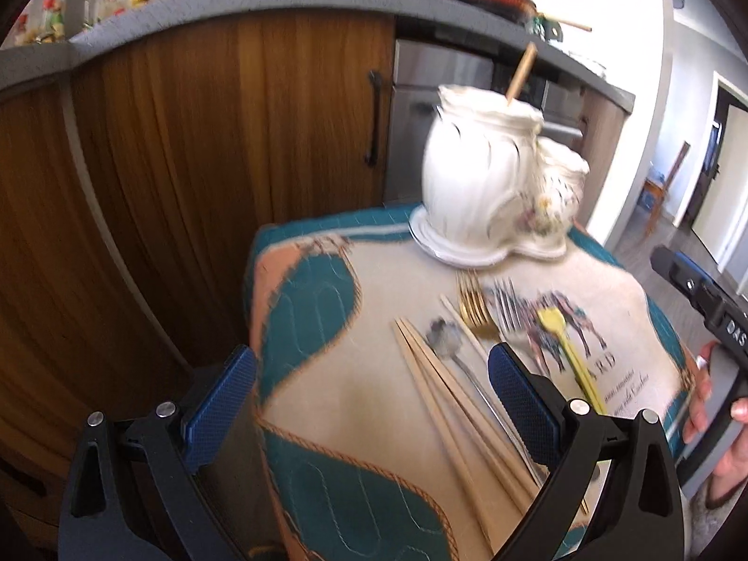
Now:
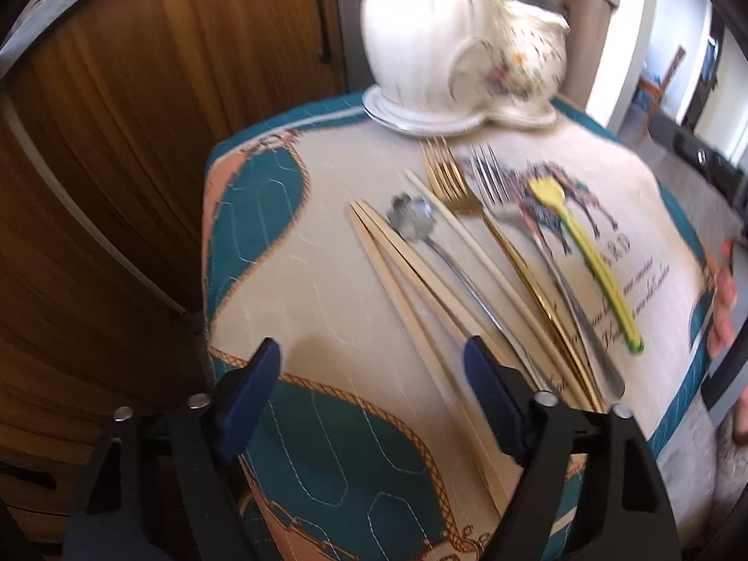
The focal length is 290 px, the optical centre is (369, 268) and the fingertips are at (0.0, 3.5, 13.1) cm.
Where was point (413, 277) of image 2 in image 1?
[443, 387]
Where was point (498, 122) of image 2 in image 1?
[518, 254]
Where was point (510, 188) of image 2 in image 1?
[522, 316]
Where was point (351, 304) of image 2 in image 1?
[394, 404]
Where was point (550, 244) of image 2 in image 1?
[548, 364]
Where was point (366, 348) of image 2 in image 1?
[403, 438]
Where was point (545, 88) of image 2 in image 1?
[561, 227]
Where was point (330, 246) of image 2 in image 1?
[377, 354]
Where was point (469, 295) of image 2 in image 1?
[484, 404]
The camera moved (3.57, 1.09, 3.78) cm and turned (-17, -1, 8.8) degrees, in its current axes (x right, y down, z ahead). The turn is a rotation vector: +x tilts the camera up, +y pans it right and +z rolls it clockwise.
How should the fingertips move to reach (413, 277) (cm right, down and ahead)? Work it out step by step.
In image 1: (443, 387)
Lens distortion: too large to triangulate
Depth ≈ 14.8 cm
Right of the camera = (x − centre x) × depth ÷ focal length = (413 − 369) × 14.8 ÷ 290 = 2.2 cm
Down from the camera = (y − centre y) × depth ÷ focal length = (277 − 268) × 14.8 ÷ 290 = 0.5 cm
From the fingertips = (right, down, depth) − fingertips = (2.2, 0.5, 14.8) − (0.0, 3.5, 13.1) = (2.2, -3.0, 1.7) cm
Is that point where the fingertips would close? no
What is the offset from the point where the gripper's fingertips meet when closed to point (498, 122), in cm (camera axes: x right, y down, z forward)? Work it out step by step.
In image 1: (518, 254)
Lens distortion: too large to triangulate
Depth ≈ 21.6 cm
Right of the camera ≈ 11.4 cm
Down from the camera ≈ -13.0 cm
From the fingertips = (right, down, depth) − fingertips = (11.4, -13.0, 21.6) − (0.0, 3.5, 13.1) = (11.4, -16.5, 8.5) cm
Is that point where the fingertips would close? no
